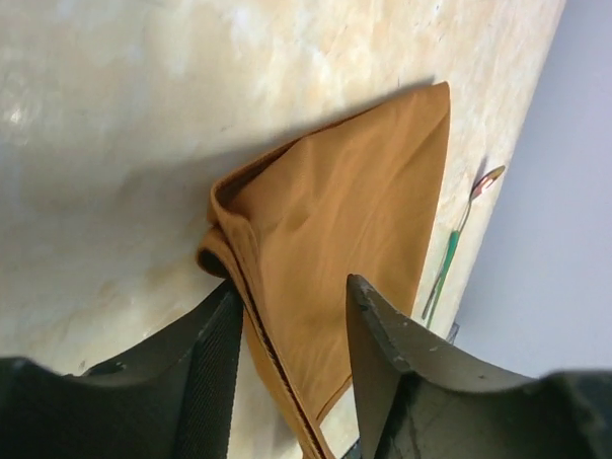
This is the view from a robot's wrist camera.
How far apart are pixel (310, 390) and pixel (69, 124) in real space, point to point (meters)? Roughly is fine.

0.23

Camera-to-pixel (576, 81) range (meters)? Roughly is fine.

0.69

Say the depth of pixel (34, 178). (Unit: meters) Roughly is fine.

0.10

depth check: pixel (310, 390) beyond pixel (492, 228)? Reply YES or NO.

NO

Figure out whether pixel (576, 107) or pixel (194, 206) is nearer the camera.

pixel (194, 206)

